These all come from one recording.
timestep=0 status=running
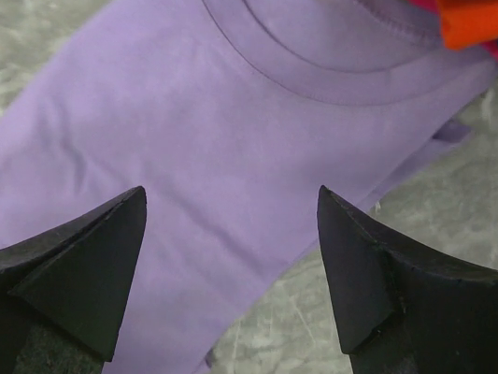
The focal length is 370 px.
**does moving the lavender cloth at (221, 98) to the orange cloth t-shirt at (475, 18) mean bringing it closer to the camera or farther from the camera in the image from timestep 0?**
Closer.

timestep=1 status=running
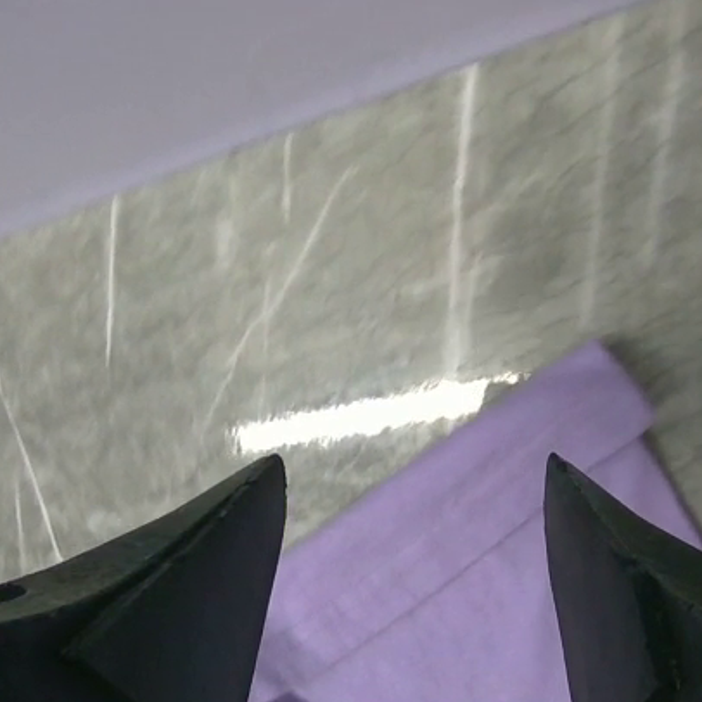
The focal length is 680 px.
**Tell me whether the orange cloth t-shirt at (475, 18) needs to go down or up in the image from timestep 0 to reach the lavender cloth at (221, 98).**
Down.

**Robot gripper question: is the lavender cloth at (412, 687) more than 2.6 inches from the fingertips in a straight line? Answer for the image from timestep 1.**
Yes.

